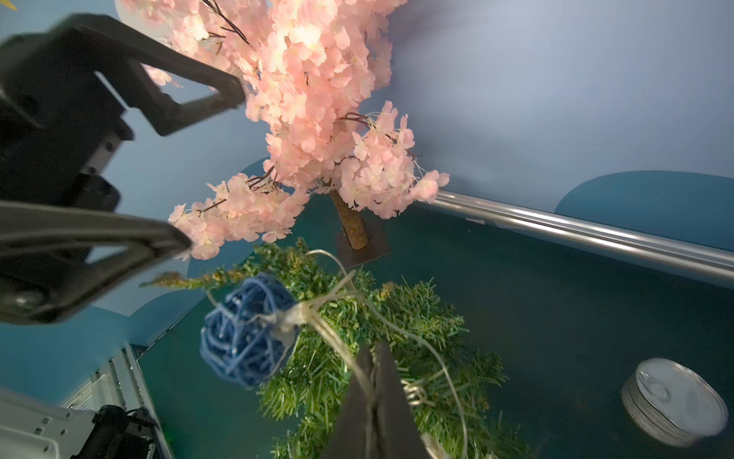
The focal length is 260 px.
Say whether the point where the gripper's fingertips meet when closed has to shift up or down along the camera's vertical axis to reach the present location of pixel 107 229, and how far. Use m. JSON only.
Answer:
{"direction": "up", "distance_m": 0.045}

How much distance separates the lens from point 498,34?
42.6 centimetres

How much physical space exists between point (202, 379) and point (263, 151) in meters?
0.627

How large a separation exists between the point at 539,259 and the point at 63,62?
0.702 metres

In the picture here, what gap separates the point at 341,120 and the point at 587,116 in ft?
1.302

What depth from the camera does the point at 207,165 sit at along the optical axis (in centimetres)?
76.0

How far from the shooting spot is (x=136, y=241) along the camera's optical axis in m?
0.123

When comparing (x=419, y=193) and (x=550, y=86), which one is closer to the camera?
(x=419, y=193)

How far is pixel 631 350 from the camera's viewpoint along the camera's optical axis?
41.1cm

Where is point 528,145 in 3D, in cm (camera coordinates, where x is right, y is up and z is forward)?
(31.2, 12.6, 49.7)

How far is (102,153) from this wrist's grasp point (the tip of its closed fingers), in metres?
0.176

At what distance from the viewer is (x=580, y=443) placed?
353 mm

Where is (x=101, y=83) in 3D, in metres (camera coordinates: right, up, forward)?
(-0.142, 0.065, 0.136)

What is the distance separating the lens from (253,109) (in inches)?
18.18

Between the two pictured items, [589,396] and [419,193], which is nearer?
[419,193]

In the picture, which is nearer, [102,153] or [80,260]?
[80,260]

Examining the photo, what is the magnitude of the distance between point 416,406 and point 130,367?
0.791 meters

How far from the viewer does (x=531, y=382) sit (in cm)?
41.5

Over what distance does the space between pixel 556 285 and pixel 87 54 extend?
2.224ft

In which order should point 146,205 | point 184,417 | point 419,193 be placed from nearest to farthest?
point 419,193 → point 184,417 → point 146,205

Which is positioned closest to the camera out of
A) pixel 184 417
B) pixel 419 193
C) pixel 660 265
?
pixel 419 193

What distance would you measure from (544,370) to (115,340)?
0.984 m

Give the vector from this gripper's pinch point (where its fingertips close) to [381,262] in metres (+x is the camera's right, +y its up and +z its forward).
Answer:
(0.037, -0.064, 0.578)

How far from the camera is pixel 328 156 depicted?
452mm

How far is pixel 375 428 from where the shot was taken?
6.3 centimetres

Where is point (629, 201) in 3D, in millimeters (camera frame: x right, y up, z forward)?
(455, 22, 446)

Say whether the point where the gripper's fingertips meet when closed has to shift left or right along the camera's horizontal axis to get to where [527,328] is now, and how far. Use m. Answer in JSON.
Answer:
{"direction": "right", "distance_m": 0.293}
